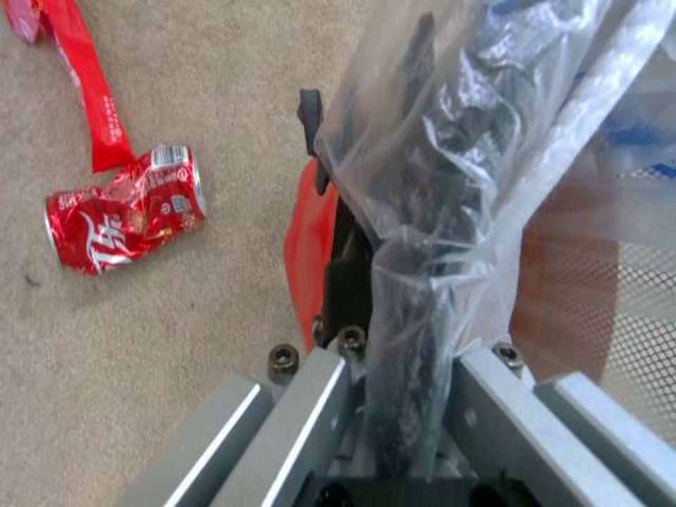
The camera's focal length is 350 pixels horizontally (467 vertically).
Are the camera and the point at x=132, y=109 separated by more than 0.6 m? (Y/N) N.
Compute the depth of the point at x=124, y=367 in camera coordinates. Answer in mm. 330
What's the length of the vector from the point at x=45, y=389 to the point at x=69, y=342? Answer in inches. 1.4
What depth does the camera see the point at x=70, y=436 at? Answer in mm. 314
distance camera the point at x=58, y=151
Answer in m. 0.317
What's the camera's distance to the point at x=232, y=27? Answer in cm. 38.0
